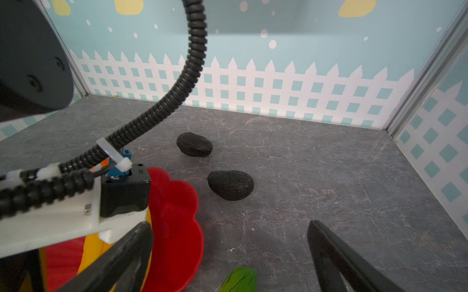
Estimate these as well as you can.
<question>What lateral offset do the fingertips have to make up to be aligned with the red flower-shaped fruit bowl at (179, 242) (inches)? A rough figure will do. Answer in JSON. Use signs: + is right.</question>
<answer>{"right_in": -3}</answer>
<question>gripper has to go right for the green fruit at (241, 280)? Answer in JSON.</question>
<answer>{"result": true}</answer>
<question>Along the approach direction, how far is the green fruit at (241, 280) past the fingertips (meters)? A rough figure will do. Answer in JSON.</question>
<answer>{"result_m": 0.05}</answer>
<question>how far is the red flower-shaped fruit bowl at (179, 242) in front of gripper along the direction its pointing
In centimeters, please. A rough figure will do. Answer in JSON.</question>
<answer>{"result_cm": 10}</answer>
